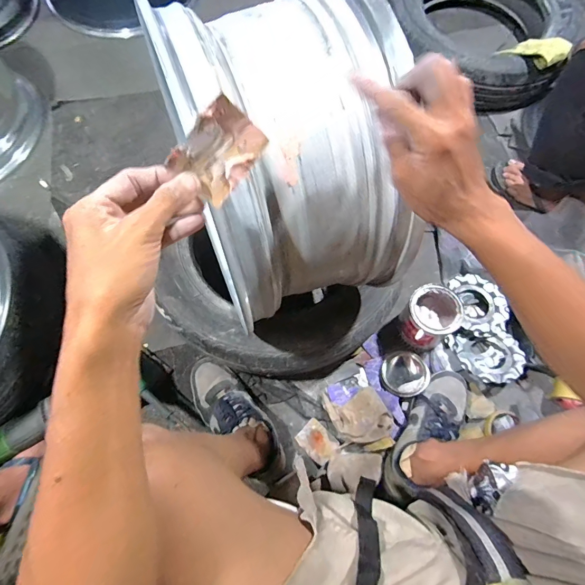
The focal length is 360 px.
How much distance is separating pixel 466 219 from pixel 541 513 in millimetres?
374

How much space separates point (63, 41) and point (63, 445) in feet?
4.373

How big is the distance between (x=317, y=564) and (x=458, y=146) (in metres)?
0.426

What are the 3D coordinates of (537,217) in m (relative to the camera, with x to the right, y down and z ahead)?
(0.546, -0.166, 0.806)

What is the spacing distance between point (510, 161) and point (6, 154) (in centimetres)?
138.2

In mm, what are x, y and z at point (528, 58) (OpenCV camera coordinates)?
(571, -567, 877)

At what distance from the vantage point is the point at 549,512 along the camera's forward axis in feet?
1.388

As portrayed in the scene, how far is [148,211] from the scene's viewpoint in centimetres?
24.6

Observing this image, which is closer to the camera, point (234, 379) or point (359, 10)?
point (359, 10)

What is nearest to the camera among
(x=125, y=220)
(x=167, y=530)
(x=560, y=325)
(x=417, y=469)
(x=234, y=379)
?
(x=125, y=220)

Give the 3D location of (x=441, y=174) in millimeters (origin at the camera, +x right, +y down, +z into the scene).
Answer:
(127, -101, 308)

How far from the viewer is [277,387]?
2.476 feet

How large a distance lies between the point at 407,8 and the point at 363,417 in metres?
1.055

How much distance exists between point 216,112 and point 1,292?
2.123 feet

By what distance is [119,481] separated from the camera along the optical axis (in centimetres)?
23.6

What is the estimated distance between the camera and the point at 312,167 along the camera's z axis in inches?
15.42

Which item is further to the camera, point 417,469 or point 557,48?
point 557,48

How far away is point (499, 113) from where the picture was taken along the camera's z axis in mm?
1004

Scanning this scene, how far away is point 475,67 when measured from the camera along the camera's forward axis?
925mm

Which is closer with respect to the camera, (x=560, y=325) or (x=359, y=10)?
(x=560, y=325)

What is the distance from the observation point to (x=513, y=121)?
3.252 feet

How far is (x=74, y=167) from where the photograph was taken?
0.933m

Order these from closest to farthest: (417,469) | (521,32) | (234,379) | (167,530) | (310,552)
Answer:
(167,530), (310,552), (417,469), (234,379), (521,32)
